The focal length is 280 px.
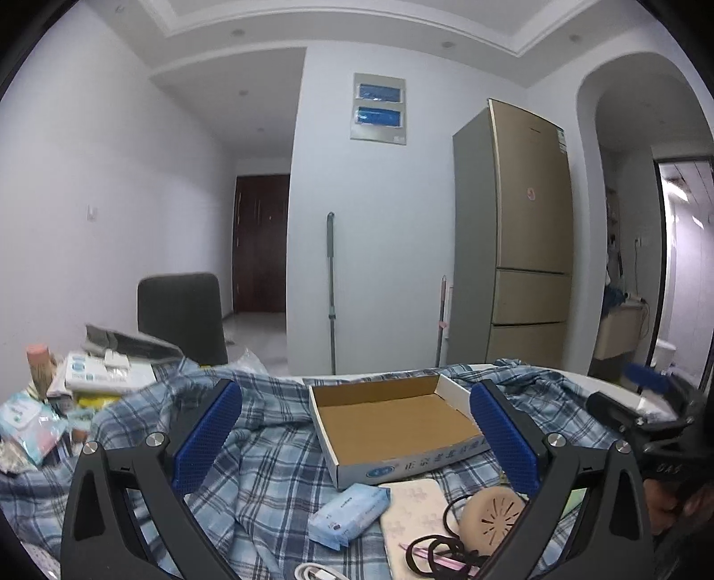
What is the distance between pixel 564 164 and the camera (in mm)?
991

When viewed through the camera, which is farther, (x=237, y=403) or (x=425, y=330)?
(x=425, y=330)

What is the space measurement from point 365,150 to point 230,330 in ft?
9.076

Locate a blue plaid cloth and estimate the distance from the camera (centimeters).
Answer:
[263, 464], 27.2 centimeters

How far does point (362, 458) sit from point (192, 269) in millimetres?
2965

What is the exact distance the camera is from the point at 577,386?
0.358m

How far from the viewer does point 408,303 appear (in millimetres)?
1543

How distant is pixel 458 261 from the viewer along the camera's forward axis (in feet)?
4.791

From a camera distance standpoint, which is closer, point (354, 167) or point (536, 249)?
point (536, 249)

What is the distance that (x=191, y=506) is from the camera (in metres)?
0.166

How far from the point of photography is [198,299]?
3.064 ft

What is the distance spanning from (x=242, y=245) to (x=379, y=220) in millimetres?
3088

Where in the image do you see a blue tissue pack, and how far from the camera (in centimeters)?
(348, 513), 18.5 centimeters

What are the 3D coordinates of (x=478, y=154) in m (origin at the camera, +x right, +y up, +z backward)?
(0.602, 0.726, -1.122)

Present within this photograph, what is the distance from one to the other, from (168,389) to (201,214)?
309.7cm

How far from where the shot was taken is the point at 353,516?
182 millimetres

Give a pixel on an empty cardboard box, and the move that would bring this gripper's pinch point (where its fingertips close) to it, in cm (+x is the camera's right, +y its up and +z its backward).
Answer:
(393, 424), offset (5.4, -14.9, -24.7)

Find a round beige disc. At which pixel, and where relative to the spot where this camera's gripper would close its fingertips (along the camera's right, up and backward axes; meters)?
(491, 518), offset (0.118, -0.154, -0.030)

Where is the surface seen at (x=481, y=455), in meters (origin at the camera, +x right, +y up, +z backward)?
(0.165, -0.206, -0.296)

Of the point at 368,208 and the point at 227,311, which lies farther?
the point at 227,311

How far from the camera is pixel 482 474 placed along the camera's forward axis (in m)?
0.260
